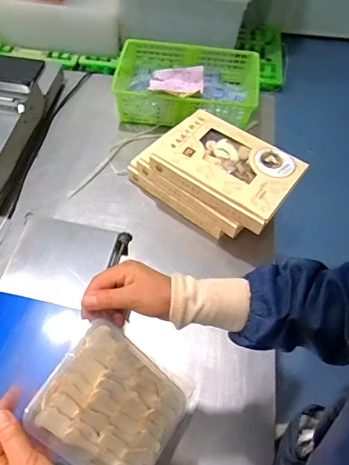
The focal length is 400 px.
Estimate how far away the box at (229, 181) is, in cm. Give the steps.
Endpoints: (164, 134), (277, 212)
Physical span: about 27.1 cm
Span in pixels = sqrt((277 - 164)^2 + (212 - 134)^2) = 137 px
Distance from the camera = focal length * physical span / span in pixels = 400 * 27.1 / 137 = 79.1 cm
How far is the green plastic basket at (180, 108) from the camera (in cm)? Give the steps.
Endpoints: (112, 79), (258, 94)
Physical span: about 37.6 cm
Span in pixels = sqrt((258 - 112)^2 + (94 - 79)^2) = 147 px
Distance from the camera = focal length * physical span / span in pixels = 400 * 37.6 / 147 = 102.3 cm
